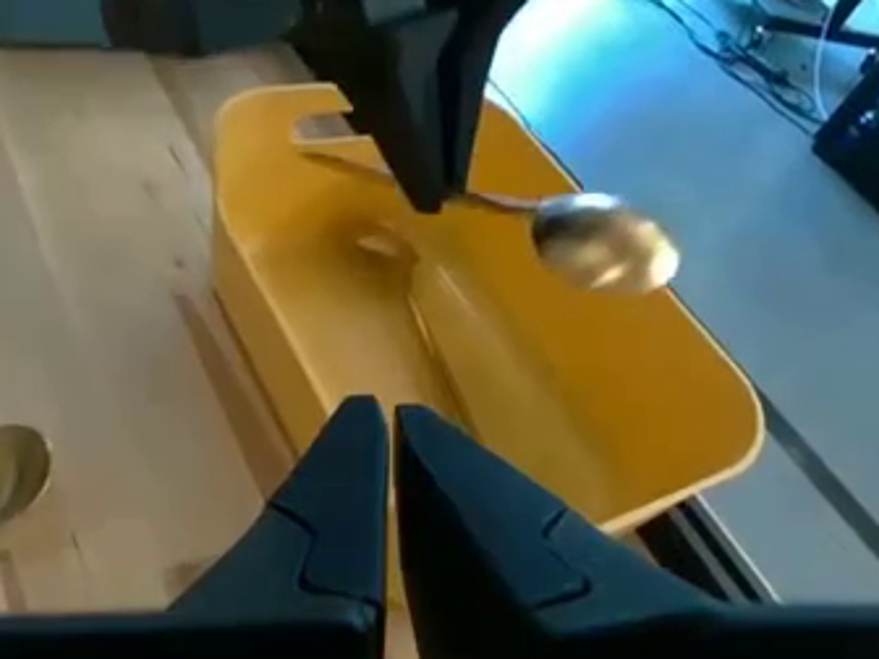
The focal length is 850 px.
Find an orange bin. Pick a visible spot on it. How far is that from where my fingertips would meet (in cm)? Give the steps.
Where the fingertips would meet: pixel (411, 432), depth: about 10.9 cm
Orange bin: pixel (401, 304), depth: about 38.5 cm
Forward = object depth - fingertip depth = 38.5 - 10.9 = 27.6 cm
Right of the fingertips: about 2.2 cm
Down from the fingertips: about -1.1 cm
Total distance = sqrt(forward^2 + right^2 + down^2) = sqrt(27.6^2 + 2.2^2 + (-1.1)^2) = 27.7 cm
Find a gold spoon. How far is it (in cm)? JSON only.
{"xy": [616, 236], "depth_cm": 24.4}
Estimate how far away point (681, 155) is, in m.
2.360
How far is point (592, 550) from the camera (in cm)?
6.7
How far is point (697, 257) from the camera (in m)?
2.059
